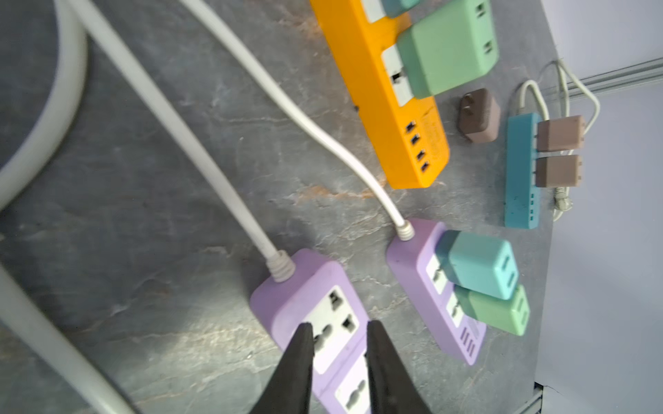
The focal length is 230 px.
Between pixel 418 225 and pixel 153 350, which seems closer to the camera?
pixel 153 350

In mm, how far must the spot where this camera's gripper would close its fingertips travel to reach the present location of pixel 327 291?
34

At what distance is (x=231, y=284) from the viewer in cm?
12.7

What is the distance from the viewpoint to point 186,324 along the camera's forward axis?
115 millimetres

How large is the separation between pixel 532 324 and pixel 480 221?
0.353m

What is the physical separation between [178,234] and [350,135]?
0.400ft

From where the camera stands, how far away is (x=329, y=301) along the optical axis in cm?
12.9

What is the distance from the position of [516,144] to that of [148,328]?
449mm

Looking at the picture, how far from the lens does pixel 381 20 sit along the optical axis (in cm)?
14.3

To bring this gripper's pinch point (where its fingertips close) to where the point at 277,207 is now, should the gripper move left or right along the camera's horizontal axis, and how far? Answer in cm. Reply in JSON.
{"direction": "left", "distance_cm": 3.4}

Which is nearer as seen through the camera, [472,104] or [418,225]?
[418,225]

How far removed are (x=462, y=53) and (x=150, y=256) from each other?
0.610ft

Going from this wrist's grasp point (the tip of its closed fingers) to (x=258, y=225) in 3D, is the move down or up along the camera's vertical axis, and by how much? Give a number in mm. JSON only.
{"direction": "up", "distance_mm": 40}

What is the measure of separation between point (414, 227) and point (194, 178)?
0.544 ft

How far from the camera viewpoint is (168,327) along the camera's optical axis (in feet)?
0.364

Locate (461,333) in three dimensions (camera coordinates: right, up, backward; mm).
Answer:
(121, -116, -222)

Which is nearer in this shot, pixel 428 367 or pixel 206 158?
pixel 206 158

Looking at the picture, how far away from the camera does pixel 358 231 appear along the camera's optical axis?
18.0cm

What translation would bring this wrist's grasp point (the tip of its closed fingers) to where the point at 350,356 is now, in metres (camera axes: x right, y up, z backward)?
(0.010, -0.035, -0.045)

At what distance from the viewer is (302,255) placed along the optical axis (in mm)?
144

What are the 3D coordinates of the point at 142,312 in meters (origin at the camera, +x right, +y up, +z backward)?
(-0.087, -0.046, -0.105)

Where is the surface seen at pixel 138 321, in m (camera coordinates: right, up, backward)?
(-0.088, -0.050, -0.104)

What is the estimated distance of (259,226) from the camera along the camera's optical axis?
0.124 m

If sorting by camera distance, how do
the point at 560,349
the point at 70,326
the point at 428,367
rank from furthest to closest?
the point at 560,349 → the point at 428,367 → the point at 70,326

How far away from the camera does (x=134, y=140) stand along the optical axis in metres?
0.101

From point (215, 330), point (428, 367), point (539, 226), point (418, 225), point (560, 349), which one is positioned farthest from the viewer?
point (560, 349)

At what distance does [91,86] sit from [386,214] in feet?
0.603
